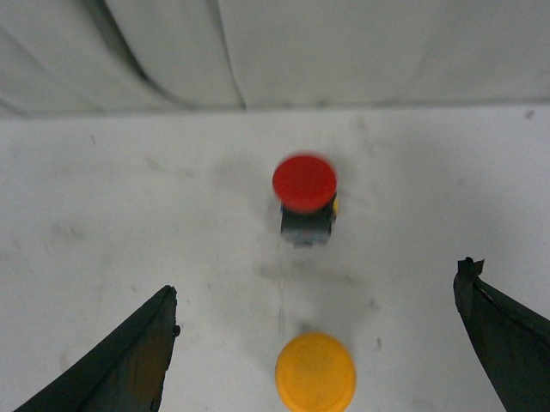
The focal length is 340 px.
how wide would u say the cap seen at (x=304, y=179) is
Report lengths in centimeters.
3.7 cm
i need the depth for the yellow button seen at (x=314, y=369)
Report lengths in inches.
6.3 in
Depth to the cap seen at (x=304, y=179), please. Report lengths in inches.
7.9 in
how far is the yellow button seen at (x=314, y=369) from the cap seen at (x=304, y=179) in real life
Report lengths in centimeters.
10.2 cm
